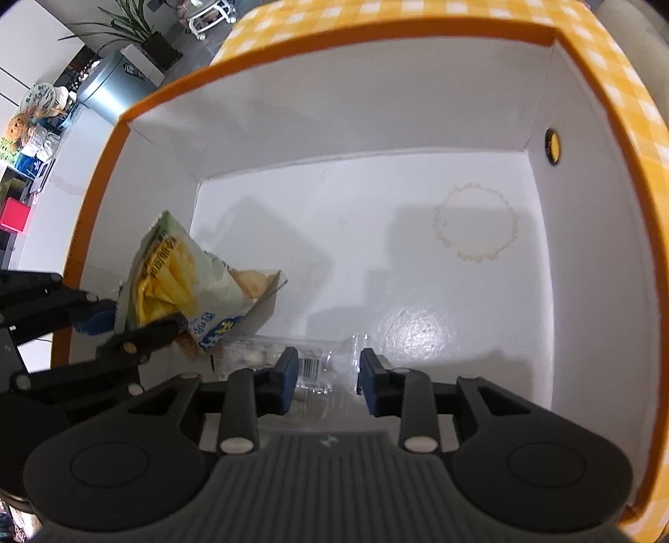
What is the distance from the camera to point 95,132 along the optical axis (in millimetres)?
929

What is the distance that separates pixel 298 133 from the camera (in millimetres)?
198

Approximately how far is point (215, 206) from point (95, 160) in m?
1.226

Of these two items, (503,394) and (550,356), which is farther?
(550,356)

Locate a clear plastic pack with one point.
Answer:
[314, 364]

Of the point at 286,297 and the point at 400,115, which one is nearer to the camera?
the point at 400,115

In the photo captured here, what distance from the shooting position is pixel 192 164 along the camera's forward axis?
233mm

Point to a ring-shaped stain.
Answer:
[476,228]

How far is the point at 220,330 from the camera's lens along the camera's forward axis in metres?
0.179

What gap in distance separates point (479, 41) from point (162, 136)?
0.713ft

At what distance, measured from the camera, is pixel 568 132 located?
12.0cm

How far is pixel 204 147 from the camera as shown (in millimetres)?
212

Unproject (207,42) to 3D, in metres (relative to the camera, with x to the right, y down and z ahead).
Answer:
(-0.629, -1.231, 1.163)

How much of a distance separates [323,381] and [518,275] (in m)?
0.141

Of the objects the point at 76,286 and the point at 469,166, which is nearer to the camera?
the point at 76,286

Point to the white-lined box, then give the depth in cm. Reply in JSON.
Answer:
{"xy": [585, 259], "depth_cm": 12.5}

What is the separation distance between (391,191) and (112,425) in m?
0.209

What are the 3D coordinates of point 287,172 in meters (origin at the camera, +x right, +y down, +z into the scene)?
(-0.034, -0.089, 0.241)

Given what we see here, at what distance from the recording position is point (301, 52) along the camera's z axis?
0.129 m

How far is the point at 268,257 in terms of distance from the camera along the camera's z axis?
0.231 m
